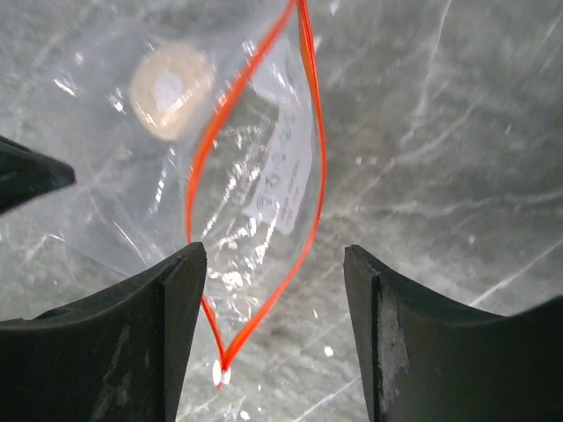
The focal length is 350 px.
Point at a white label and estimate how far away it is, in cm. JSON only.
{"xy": [169, 85], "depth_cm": 26.5}
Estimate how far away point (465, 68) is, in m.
0.230
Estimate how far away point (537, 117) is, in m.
0.217
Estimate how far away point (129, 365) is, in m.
0.079
